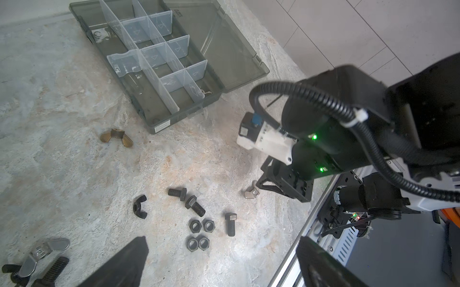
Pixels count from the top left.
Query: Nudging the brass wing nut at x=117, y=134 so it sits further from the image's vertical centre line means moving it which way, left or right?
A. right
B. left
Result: B
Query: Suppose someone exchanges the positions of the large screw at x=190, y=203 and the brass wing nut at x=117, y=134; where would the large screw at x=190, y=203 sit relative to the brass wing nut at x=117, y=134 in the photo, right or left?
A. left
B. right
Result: A
